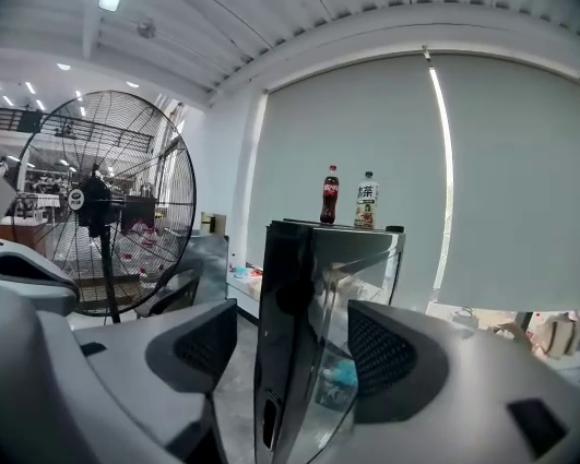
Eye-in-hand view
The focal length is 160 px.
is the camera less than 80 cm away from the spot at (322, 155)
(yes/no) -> no
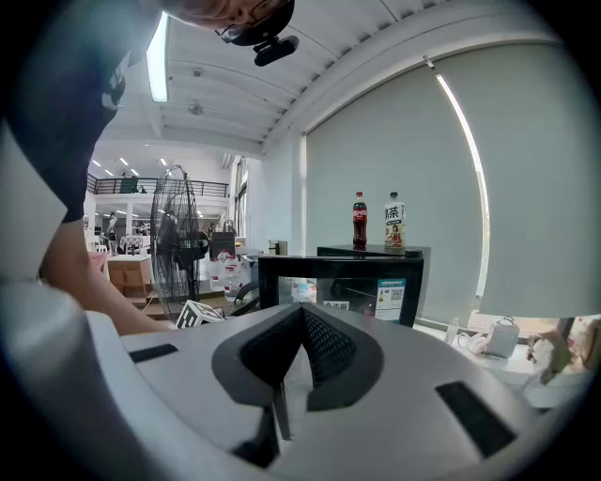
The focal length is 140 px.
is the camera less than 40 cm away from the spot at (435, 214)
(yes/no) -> no
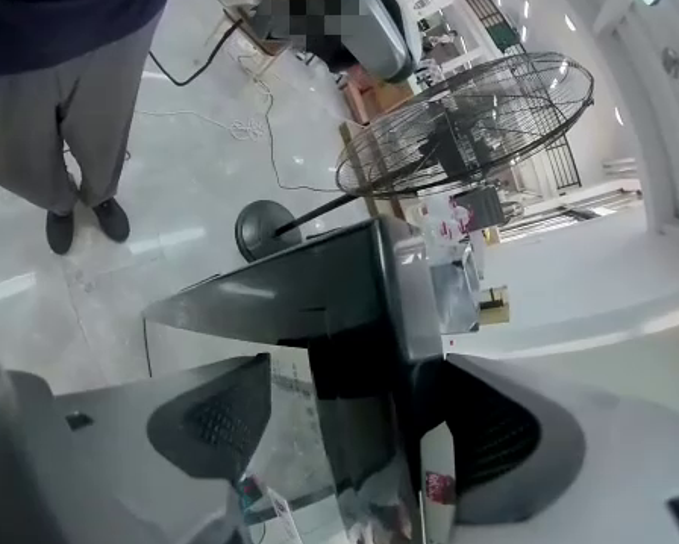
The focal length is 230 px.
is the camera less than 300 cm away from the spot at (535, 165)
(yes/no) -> no
